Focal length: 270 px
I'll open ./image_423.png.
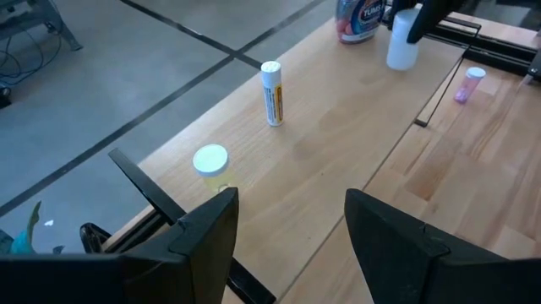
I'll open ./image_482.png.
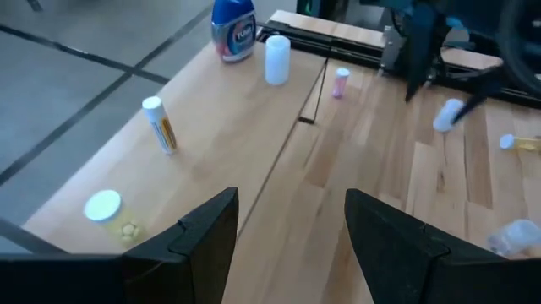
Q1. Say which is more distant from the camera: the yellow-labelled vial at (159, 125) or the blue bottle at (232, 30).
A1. The blue bottle.

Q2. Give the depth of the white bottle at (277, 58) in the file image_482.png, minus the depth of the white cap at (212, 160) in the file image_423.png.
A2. 0.157 m.

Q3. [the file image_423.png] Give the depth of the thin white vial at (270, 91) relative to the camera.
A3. 0.265 m.

